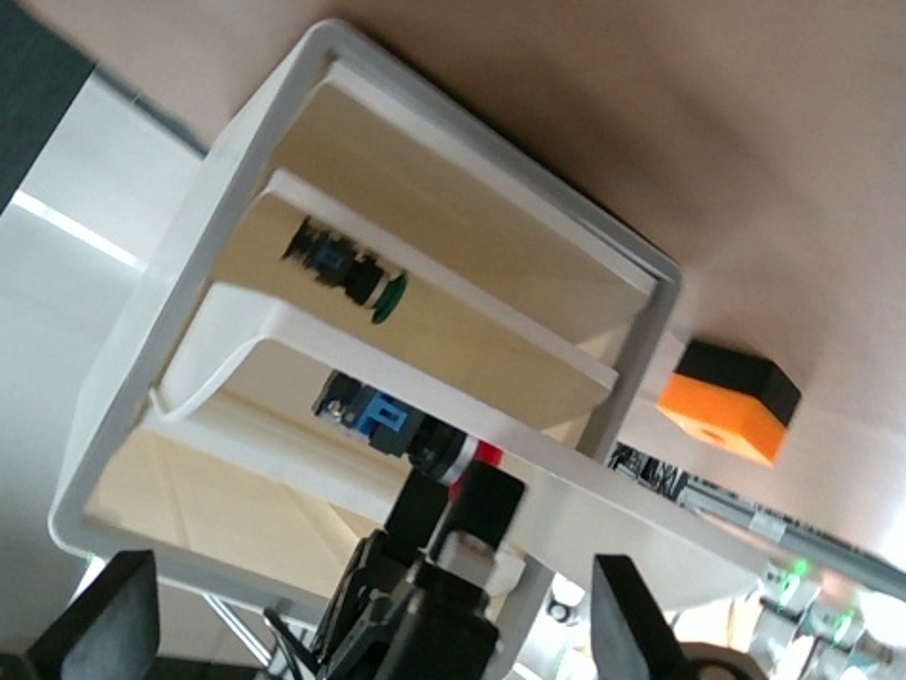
### You're looking through the wrist camera. How would you move to aim straight at the green-capped button at pixel x=346, y=270?
A. right by 1.4 in; down by 2.5 in
B. left by 1.4 in; down by 2.5 in
C. left by 1.4 in; up by 2.5 in
D. right by 1.4 in; up by 2.5 in
C.

### How far forward, along the gripper's axis, is the green-capped button at pixel x=346, y=270 from the tips of the jaws?
A. 22.0 in
B. 12.0 in
B.

